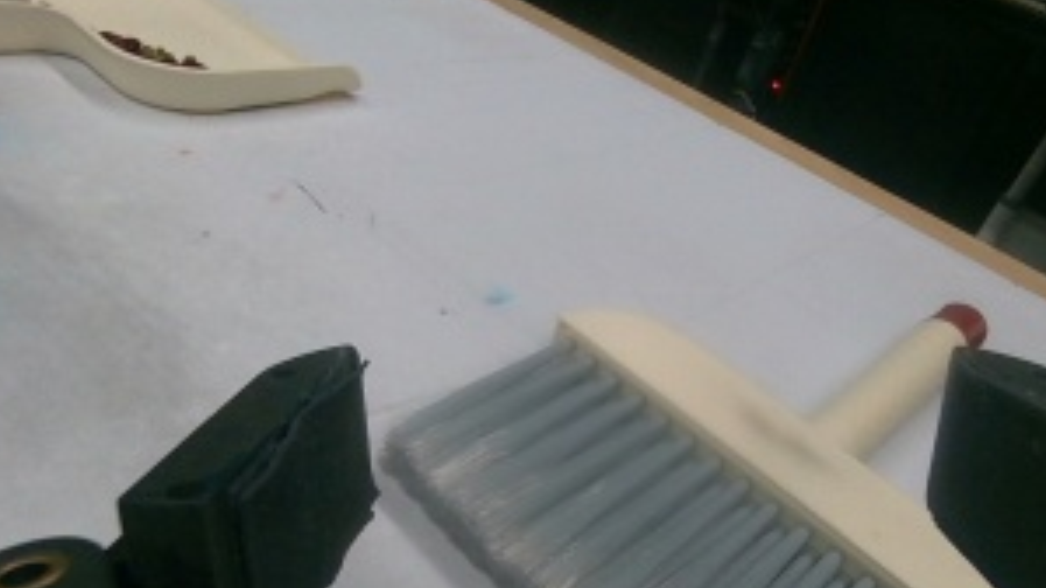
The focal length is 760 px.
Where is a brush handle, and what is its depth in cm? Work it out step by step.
Location: (904, 376)
Opposite edges: (883, 355), (923, 400)
Size in the image = √((923 - 883)² + (400 - 355)²) = 60 px
Actual size ≈ 2.1 cm
Distance = focal length × actual size / size in the image = 760 × 2.1 / 60 = 26.6 cm
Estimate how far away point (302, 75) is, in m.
0.343
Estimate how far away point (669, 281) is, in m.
0.313
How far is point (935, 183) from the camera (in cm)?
170.4
